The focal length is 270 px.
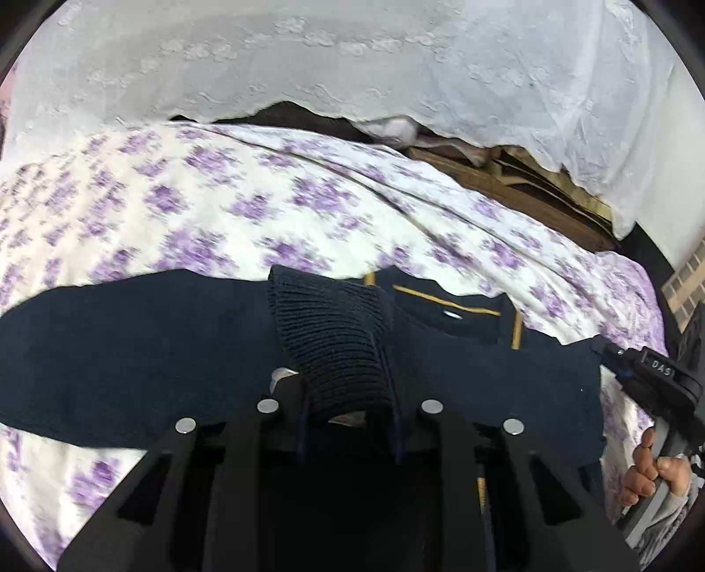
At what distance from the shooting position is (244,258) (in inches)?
8.66

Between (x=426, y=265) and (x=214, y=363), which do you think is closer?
(x=214, y=363)

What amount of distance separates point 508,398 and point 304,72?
0.539 m

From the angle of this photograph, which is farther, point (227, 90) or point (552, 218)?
point (552, 218)

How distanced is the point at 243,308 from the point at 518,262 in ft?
1.006

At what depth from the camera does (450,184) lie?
36.5 cm

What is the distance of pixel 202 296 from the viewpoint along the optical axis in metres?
0.172

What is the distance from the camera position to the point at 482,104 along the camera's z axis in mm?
357

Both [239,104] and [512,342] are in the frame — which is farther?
[239,104]

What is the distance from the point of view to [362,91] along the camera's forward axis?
38.7 cm

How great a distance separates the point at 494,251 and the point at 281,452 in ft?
1.018

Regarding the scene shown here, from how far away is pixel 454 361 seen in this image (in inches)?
6.10

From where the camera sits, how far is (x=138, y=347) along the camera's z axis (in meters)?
0.129

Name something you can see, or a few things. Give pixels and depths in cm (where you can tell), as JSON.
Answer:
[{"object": "white lace cloth", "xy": [352, 56]}, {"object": "bedsheet", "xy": [184, 206], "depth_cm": 23.0}]

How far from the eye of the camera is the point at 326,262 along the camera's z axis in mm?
238

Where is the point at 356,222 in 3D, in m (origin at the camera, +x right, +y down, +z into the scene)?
(0.007, -0.069, 0.278)

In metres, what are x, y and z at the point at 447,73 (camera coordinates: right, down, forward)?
(0.168, -0.368, 0.332)

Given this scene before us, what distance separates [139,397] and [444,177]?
446 mm
